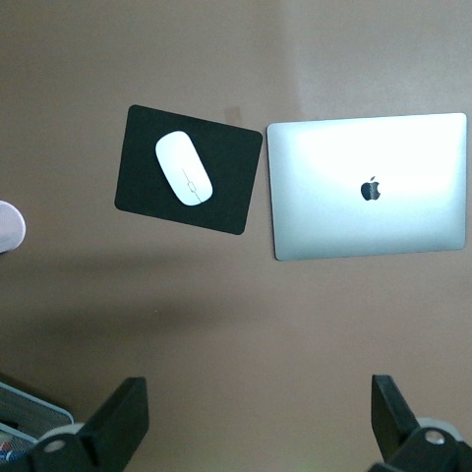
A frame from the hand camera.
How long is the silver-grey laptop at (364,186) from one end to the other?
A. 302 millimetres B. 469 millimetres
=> A. 302 millimetres
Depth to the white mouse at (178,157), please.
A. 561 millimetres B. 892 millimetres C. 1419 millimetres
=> A. 561 millimetres
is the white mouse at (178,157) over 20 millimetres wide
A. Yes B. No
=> A. Yes
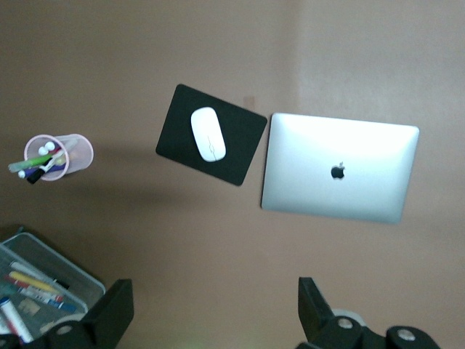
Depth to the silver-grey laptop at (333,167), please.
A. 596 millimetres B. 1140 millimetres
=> A. 596 millimetres
